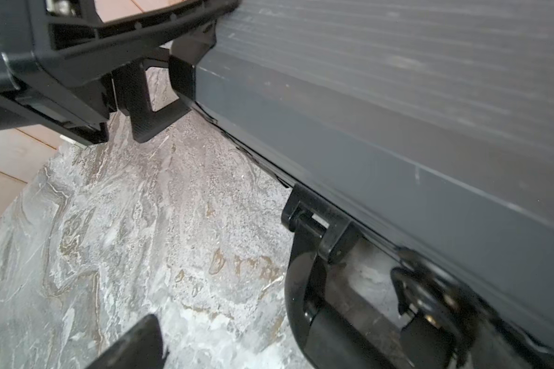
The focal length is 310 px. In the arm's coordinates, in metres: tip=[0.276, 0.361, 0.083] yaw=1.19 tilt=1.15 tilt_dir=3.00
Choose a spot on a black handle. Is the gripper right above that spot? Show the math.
Black handle: at (349, 353)
Spot straight below the gripper: (373, 351)
Gap right in the picture ≈ -0.009 m
Gap up in the picture ≈ -0.001 m
Picture right, in the arm's axes = (cos(yaw), sin(yaw)) = (cos(1.19), sin(1.19)) = (0.372, 0.928)
Picture up, in the arm's axes = (-sin(yaw), cos(yaw)) = (-0.928, 0.372)
Move = gap right × picture right + gap up × picture up = -0.009 × (0.372, 0.928) + (-0.001) × (-0.928, 0.372) = (-0.002, -0.009) m
Target = tip + move = (0.276, 0.361) + (-0.002, -0.009) = (0.274, 0.352) m
Distance to move = √((-0.002)² + (-0.009)²) = 0.009 m
Lined up (within 0.02 m)? 0.009 < 0.02, so yes
